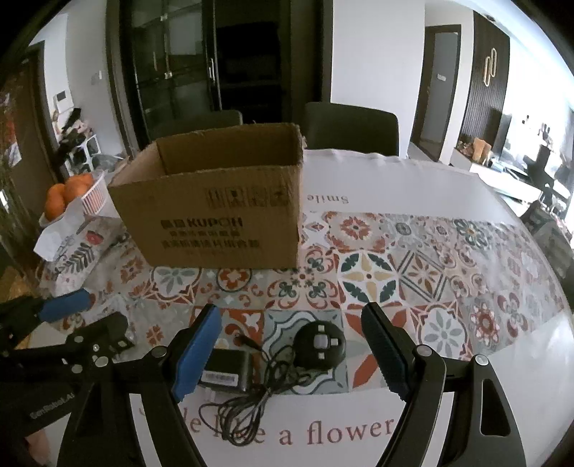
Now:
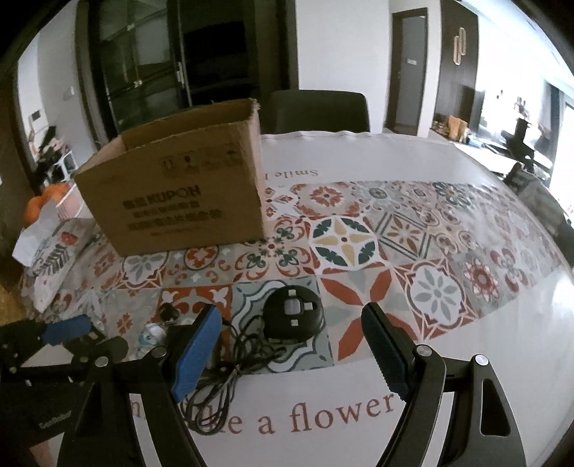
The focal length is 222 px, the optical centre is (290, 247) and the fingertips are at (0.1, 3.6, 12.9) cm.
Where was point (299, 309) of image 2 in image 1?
[327, 344]
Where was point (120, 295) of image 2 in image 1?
[149, 305]
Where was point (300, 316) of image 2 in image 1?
[326, 350]
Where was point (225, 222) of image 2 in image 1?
[261, 250]
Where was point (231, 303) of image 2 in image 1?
[263, 329]
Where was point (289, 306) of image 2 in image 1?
[318, 340]
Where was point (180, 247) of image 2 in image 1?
[213, 266]
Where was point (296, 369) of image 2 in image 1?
[316, 392]
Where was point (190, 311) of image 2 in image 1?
[222, 332]
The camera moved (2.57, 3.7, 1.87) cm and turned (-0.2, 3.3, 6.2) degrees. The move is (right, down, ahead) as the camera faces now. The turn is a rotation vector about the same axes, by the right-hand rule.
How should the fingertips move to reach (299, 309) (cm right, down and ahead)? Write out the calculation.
In image 1: (327, 344)
Lens distortion: too large to triangulate
Depth ≈ 18.1 cm
Right of the camera ≈ 0.8 cm
Down from the camera ≈ 5.2 cm
From the fingertips = (right, down, depth) − fingertips = (0.8, 5.2, 18.1) − (0.1, 3.6, 12.9) = (0.7, 1.6, 5.2) cm
Between the fingers? no
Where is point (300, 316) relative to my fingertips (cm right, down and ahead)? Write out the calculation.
In image 1: (326, 350)
Lens distortion: too large to triangulate
Depth ≈ 17.7 cm
Right of the camera ≈ 0.8 cm
Down from the camera ≈ 5.7 cm
From the fingertips = (right, down, depth) − fingertips = (0.8, 5.7, 17.7) − (0.1, 3.6, 12.9) = (0.7, 2.1, 4.8) cm
Between the fingers? no
